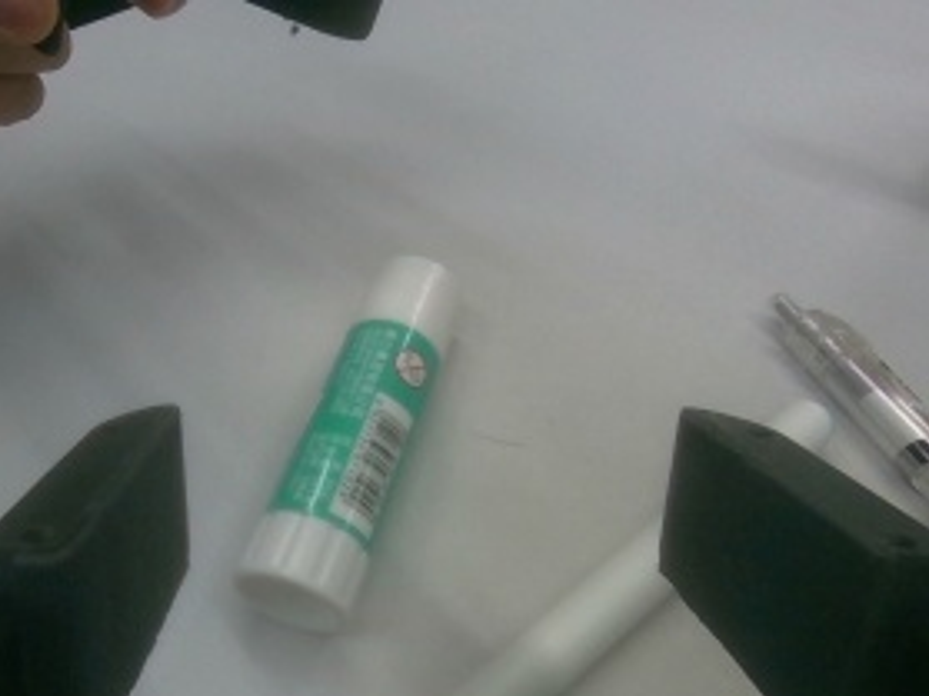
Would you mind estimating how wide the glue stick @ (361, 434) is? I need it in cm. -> 2.2 cm
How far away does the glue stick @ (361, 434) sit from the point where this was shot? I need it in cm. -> 15.9 cm
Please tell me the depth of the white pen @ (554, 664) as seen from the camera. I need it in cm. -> 13.5 cm
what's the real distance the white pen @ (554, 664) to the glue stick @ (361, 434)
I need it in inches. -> 2.4 in
